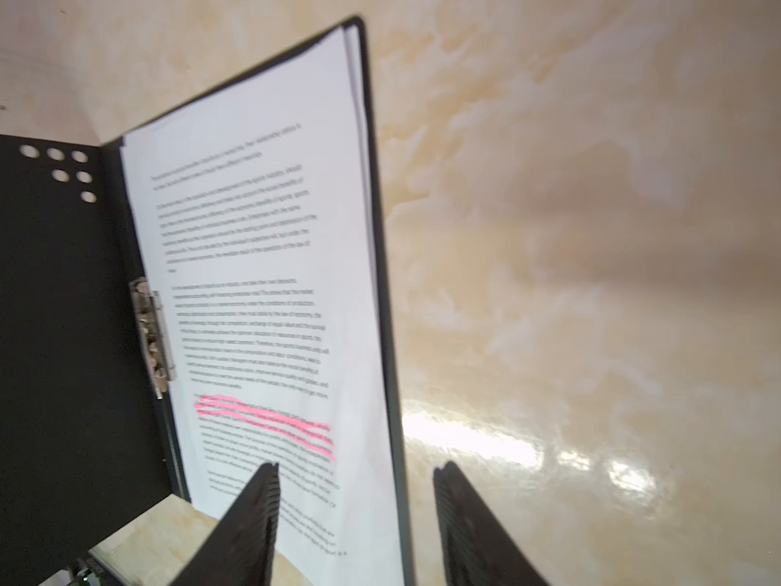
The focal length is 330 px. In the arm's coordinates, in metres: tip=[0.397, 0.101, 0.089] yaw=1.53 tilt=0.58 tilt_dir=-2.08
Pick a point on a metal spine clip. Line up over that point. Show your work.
Metal spine clip: pixel (148, 308)
Spot straight below the gripper: (434, 369)
Offset right in the picture ~ -0.244 m
Offset up in the picture ~ -0.003 m
Picture right, in the arm's axes = (cos(yaw), sin(yaw)) = (cos(1.53), sin(1.53)) = (0.041, 0.999)
Picture up, in the arm's axes = (-sin(yaw), cos(yaw)) = (-0.999, 0.041)
Move = offset right * picture right + offset up * picture up = -0.244 * (0.041, 0.999) + (-0.003) * (-0.999, 0.041) = (-0.007, -0.244) m
New position = tip + move = (0.397, 0.101) + (-0.007, -0.244) = (0.390, -0.143) m
Distance to move = sqrt((-0.007)**2 + (-0.244)**2) = 0.244 m
Lined up before moving (within 0.02 m)? 0.244 >= 0.02, so no
